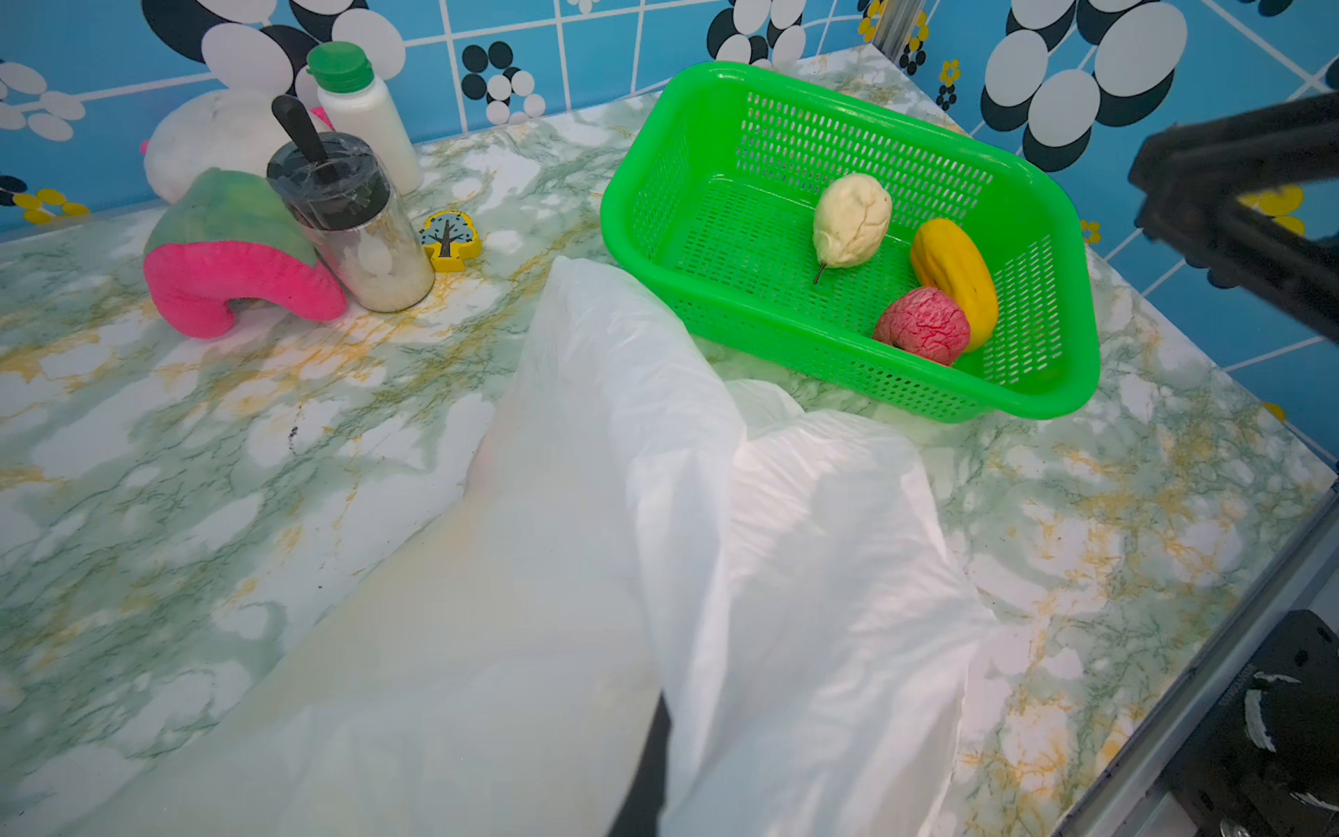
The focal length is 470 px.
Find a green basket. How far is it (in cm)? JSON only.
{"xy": [623, 210], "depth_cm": 34.6}
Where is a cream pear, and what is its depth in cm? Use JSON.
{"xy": [853, 222], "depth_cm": 42.7}
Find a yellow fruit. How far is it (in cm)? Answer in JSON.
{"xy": [953, 279], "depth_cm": 42.4}
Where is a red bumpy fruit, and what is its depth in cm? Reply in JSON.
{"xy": [924, 325], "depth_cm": 37.4}
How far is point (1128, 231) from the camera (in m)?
0.562
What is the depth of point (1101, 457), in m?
0.421
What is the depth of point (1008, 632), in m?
0.340
